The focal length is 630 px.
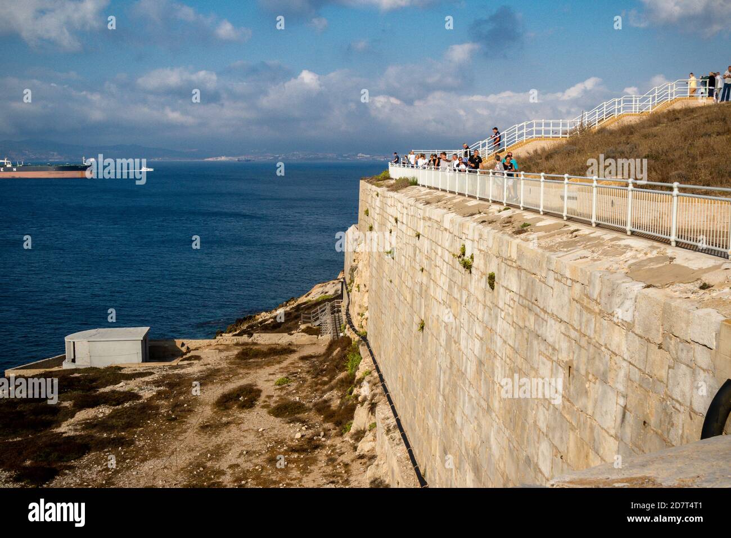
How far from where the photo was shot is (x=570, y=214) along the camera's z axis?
988cm

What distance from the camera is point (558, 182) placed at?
404 inches

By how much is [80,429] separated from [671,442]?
22313 mm

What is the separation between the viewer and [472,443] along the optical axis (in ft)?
33.8

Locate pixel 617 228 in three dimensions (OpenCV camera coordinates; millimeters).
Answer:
(3415, -544, 8539)

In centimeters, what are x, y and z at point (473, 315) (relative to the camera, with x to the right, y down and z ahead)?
(184, 80, 1075)

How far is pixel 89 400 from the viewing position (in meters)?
25.5

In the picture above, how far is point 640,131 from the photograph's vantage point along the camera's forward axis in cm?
2553

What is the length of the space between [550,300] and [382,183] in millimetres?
18790

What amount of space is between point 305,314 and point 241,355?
286 inches

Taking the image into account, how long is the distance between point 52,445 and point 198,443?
4958 mm

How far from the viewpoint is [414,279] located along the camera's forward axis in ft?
52.5

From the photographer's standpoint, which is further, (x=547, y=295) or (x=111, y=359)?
(x=111, y=359)

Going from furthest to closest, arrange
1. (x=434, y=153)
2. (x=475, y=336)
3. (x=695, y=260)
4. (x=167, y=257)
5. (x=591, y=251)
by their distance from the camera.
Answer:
(x=167, y=257) → (x=434, y=153) → (x=475, y=336) → (x=591, y=251) → (x=695, y=260)

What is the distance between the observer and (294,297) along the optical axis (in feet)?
168

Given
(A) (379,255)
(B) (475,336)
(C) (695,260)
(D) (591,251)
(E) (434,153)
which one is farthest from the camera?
(E) (434,153)

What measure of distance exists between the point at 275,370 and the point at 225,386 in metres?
2.63

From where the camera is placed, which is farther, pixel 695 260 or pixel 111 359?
pixel 111 359

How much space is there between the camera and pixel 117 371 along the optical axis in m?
30.0

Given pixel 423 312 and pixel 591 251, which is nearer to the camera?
pixel 591 251

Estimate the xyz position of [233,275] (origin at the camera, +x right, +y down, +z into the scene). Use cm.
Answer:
(-1267, 62, 6034)

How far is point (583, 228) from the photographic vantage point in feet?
29.2

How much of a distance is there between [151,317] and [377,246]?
88.0 feet
